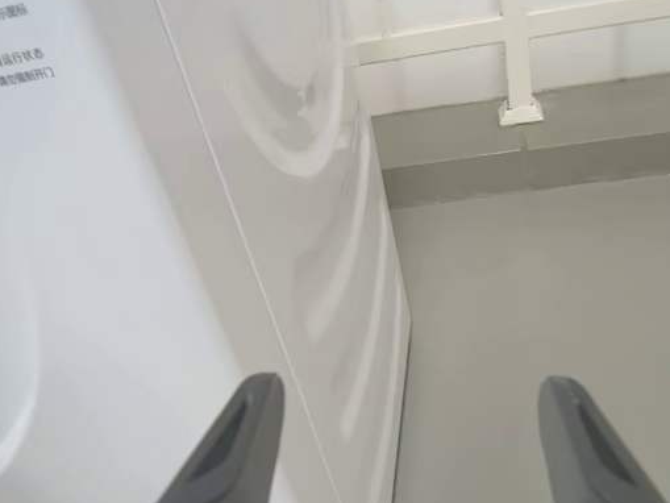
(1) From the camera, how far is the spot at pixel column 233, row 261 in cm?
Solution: 29.9
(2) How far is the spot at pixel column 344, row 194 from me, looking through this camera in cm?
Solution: 52.5
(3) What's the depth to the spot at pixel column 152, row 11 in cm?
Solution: 25.7
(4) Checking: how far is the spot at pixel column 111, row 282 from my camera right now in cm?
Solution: 27.3
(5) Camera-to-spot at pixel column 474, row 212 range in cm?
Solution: 101.6
